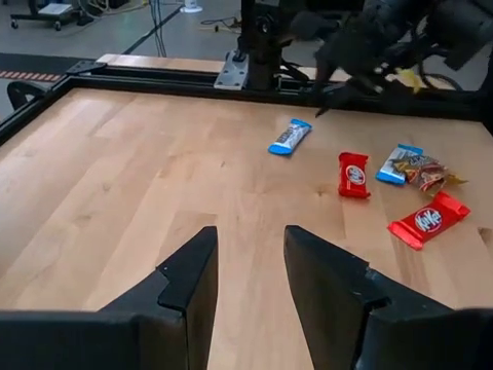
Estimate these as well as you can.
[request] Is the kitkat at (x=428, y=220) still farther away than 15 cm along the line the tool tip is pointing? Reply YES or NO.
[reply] YES
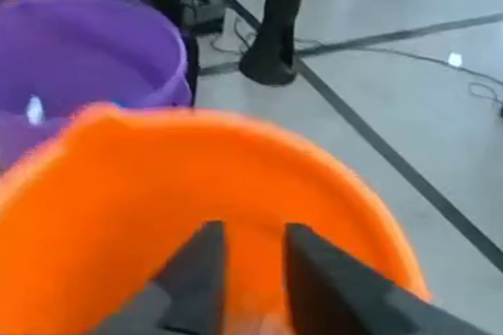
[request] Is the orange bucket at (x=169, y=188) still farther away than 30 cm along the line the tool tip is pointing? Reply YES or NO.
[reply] NO
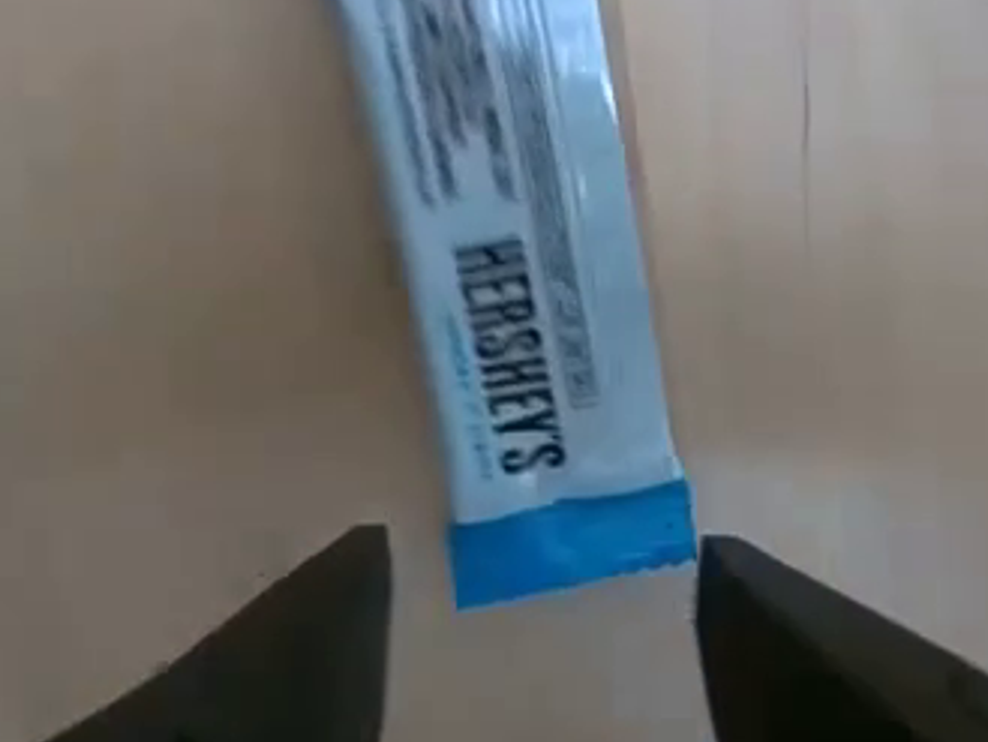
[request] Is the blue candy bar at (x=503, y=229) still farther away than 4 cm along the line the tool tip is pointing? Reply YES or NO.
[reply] NO
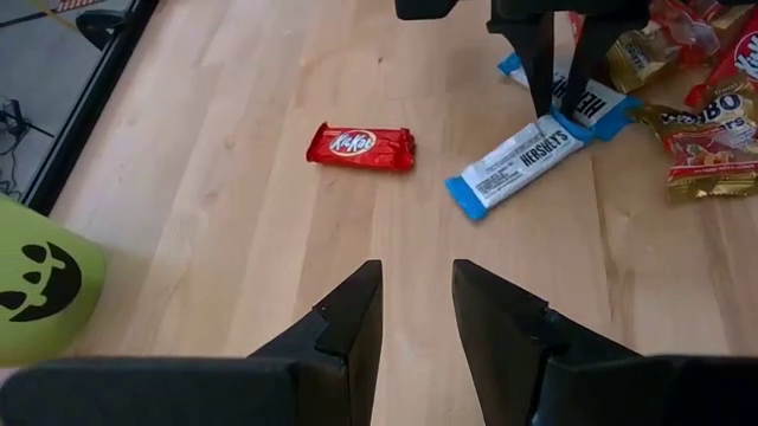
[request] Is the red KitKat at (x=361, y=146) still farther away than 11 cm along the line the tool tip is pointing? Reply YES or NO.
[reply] YES
